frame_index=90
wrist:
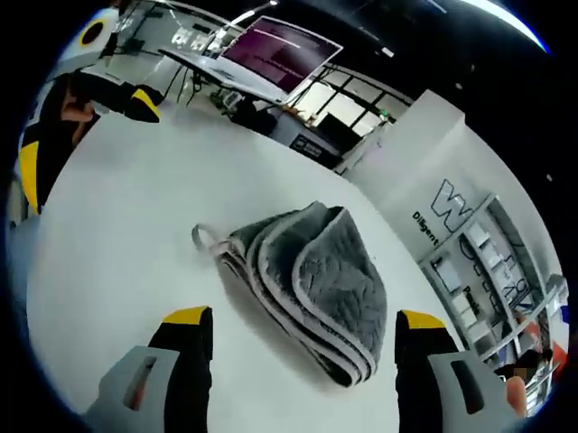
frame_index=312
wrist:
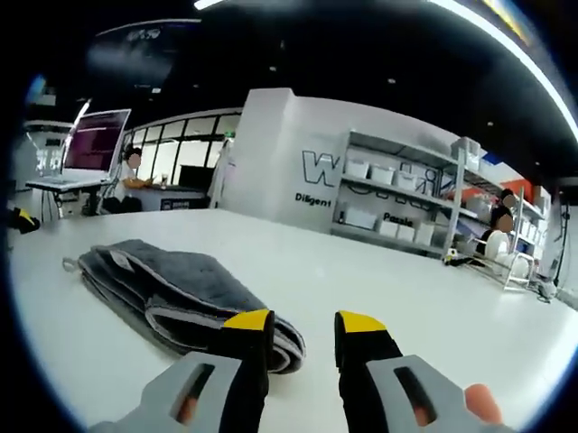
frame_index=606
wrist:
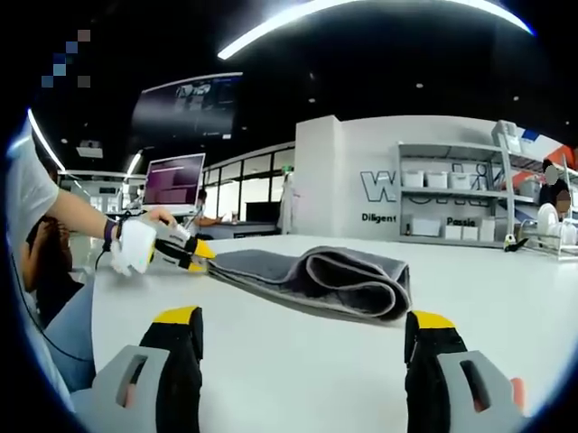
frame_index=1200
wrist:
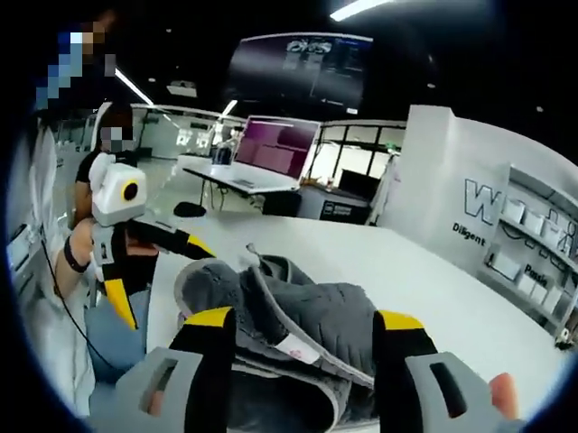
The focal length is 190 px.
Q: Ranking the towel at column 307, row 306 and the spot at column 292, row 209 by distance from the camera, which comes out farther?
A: The spot at column 292, row 209
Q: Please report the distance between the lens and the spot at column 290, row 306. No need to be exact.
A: About 148 mm
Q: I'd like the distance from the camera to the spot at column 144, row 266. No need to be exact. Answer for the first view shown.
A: About 111 mm
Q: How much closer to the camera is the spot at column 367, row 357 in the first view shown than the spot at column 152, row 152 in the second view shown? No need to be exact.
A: 3661 mm
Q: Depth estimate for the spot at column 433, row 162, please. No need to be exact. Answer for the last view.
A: About 2065 mm
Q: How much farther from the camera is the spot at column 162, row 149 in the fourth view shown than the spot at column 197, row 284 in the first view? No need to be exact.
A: 4163 mm
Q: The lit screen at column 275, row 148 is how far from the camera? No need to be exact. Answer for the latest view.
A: About 675 mm
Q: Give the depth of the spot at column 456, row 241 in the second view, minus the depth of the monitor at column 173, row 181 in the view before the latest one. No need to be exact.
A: 1274 mm
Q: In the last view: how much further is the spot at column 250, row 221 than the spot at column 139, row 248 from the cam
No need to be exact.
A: About 392 mm
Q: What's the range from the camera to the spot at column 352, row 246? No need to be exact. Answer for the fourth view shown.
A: About 637 mm
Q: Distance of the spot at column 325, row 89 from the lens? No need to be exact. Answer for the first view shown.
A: About 3836 mm
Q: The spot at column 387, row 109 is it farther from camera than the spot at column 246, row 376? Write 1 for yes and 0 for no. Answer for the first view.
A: 1
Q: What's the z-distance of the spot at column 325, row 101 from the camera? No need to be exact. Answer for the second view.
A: About 2528 mm
